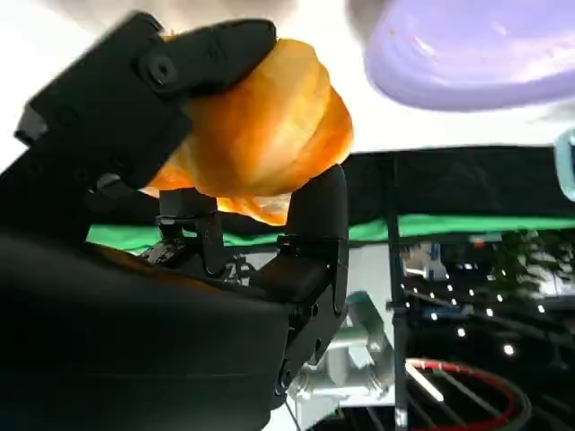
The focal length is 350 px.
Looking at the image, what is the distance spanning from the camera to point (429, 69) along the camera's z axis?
0.704 ft

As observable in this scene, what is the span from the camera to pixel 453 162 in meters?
0.768

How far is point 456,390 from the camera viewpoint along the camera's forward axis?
454.1 cm

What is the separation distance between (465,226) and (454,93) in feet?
2.205

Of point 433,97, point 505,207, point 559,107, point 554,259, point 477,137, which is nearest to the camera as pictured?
point 433,97

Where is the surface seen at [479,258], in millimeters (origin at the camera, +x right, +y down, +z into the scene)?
(1705, 353, 3115)

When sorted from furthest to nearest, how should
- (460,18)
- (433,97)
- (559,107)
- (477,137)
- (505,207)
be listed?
(505,207), (477,137), (559,107), (433,97), (460,18)

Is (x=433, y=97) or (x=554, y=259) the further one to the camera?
(x=554, y=259)

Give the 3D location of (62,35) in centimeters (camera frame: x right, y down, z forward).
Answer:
(-10.8, -8.8, 16.8)

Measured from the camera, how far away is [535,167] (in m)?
0.763

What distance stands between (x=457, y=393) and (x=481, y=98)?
5268 mm

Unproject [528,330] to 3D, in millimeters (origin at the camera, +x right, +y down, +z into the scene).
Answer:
(2990, 1397, 4324)

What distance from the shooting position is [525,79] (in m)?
0.231

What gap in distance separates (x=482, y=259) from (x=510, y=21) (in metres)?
3.377

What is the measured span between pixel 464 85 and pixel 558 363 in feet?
17.266

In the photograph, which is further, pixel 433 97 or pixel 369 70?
pixel 433 97

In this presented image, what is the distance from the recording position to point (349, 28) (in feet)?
0.597

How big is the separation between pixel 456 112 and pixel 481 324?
5.219 metres

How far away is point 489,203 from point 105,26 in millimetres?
796

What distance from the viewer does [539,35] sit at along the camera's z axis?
7.64 inches

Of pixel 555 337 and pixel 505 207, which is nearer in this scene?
pixel 505 207

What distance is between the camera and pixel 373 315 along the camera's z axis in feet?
4.480

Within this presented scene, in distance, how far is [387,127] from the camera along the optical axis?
1.190ft
